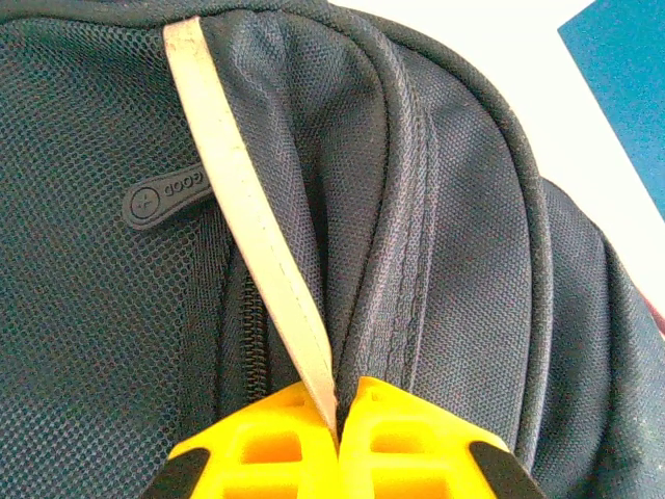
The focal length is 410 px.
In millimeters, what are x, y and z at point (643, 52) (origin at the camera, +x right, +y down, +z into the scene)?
(406, -254, 529)

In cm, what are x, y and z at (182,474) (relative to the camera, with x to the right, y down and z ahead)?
(-2.1, 3.2, 5.7)

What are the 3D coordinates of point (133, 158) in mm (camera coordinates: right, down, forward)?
(-56, -25, 113)

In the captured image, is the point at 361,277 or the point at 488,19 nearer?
the point at 361,277

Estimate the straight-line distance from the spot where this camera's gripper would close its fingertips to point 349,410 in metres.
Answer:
0.02

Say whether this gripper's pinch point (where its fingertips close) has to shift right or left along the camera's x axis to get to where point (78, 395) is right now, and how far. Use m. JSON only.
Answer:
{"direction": "left", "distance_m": 0.068}

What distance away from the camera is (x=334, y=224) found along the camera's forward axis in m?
0.09

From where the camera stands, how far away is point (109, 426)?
0.340 feet

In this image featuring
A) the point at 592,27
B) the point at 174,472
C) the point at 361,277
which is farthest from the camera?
the point at 592,27

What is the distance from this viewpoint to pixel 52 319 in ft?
0.35

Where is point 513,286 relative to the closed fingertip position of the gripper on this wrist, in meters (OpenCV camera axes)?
(0.045, -0.025, 0.012)

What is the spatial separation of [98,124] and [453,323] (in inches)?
4.38

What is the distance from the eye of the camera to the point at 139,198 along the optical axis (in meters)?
0.11

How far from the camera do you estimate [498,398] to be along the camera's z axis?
4.08 inches

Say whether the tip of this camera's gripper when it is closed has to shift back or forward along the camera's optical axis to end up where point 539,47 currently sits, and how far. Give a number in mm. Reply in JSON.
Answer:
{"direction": "forward", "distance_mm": 512}

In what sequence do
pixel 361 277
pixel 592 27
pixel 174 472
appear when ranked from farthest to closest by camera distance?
pixel 592 27
pixel 361 277
pixel 174 472

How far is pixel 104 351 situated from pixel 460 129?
0.11m

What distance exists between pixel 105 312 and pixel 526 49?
0.70m

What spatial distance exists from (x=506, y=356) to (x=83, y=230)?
11.7 cm

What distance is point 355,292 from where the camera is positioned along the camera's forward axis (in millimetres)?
86

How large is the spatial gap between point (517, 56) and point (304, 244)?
2.248ft

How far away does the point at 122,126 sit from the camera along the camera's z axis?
114 mm

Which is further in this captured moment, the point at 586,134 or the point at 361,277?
the point at 586,134

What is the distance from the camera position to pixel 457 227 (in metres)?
0.11

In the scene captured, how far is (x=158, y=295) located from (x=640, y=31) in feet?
2.21

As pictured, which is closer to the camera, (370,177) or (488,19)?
(370,177)

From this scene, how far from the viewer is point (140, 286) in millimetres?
108
